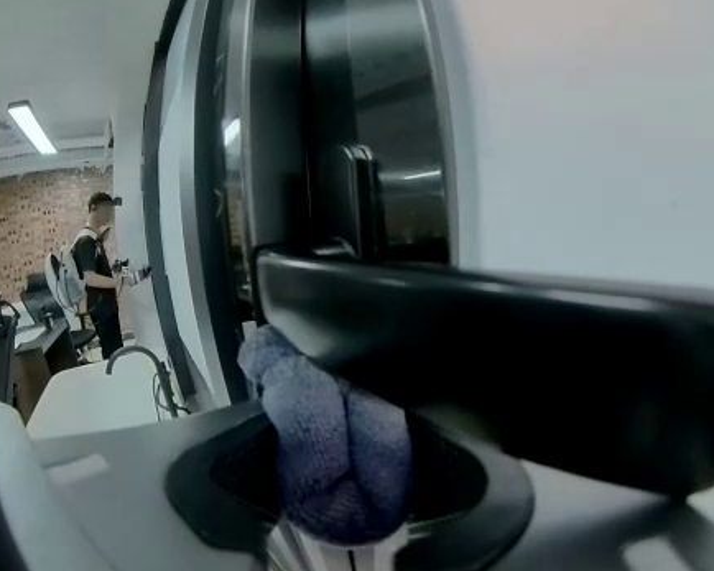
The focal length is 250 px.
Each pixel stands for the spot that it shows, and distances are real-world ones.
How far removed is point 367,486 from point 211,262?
0.142 m

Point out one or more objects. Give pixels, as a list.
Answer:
- glass door (389, 76)

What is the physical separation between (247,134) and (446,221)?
0.107 meters

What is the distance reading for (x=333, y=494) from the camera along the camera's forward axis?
0.075 meters

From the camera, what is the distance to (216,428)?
0.066 meters

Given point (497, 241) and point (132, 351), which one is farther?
point (132, 351)

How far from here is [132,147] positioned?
1.622 m

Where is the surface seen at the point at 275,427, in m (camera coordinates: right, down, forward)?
(-0.028, 0.050, 0.078)

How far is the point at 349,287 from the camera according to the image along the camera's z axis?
8.6 centimetres

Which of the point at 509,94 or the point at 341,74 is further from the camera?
the point at 341,74

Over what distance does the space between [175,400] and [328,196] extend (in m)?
1.108

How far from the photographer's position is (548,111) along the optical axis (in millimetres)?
59

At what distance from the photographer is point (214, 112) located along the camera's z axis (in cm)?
12.3

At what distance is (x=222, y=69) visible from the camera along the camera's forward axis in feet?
0.370

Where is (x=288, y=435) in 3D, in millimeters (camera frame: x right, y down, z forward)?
(-23, 51, 76)

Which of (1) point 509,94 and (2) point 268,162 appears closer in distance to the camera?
(1) point 509,94

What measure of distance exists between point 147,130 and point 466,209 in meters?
1.890

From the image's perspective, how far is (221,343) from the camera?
5.77 inches
